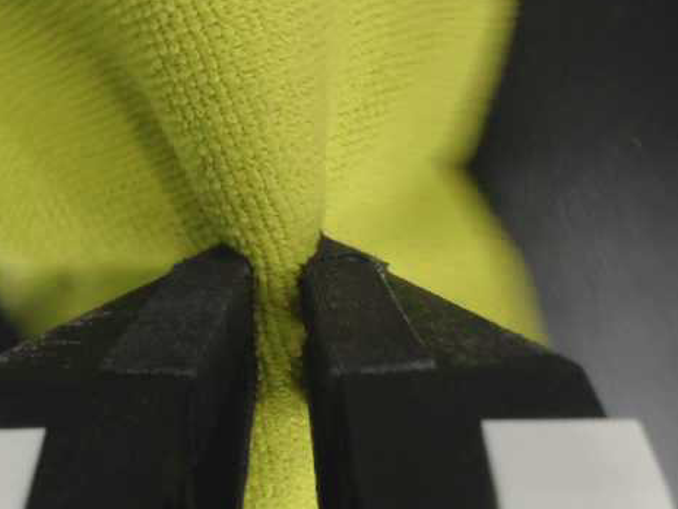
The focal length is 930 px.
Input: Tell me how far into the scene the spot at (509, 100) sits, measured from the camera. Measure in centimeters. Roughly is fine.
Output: Approx. 19 centimeters.
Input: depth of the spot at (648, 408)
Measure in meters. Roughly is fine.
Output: Approx. 0.22 meters.
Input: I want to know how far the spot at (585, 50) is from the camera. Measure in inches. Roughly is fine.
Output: Approx. 7 inches.
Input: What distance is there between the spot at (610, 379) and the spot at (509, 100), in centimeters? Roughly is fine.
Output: Approx. 7 centimeters.
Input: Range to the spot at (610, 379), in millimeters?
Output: Approx. 213 millimeters.
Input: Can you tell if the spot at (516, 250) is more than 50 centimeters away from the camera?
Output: No.
